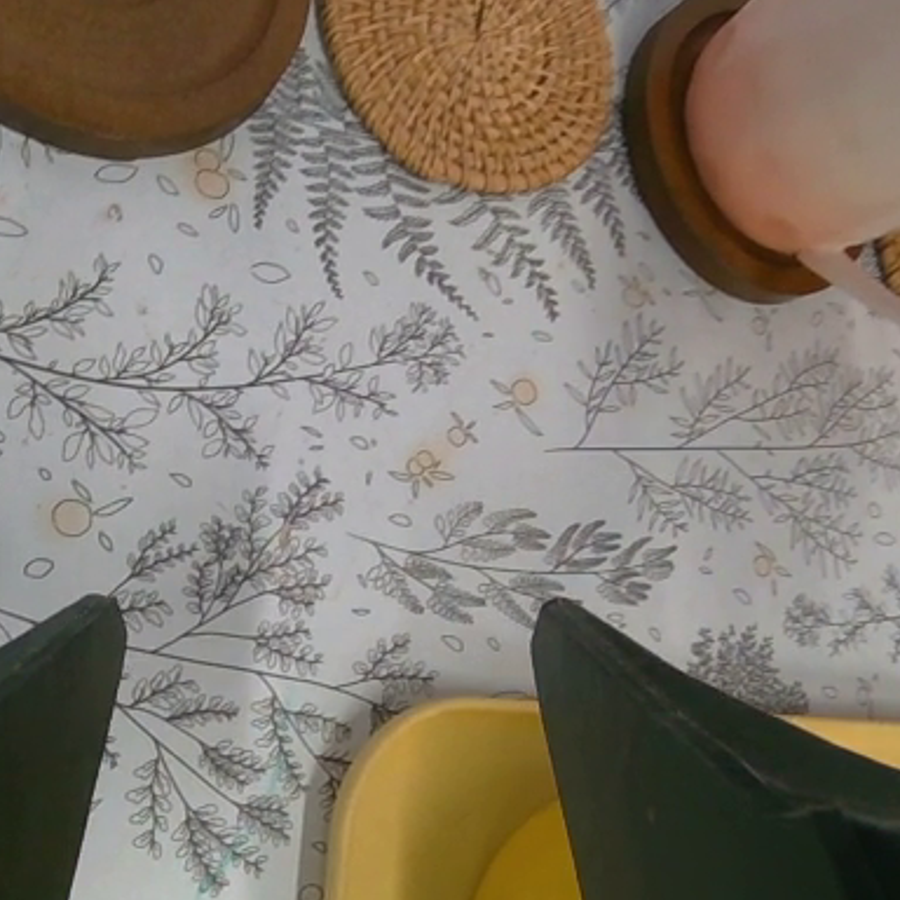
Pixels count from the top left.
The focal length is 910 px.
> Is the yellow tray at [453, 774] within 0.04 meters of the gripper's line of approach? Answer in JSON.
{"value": false}
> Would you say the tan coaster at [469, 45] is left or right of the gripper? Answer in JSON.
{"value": "right"}
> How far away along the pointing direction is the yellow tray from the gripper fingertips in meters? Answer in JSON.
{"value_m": 0.018}
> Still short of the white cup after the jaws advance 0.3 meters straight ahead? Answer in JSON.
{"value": false}
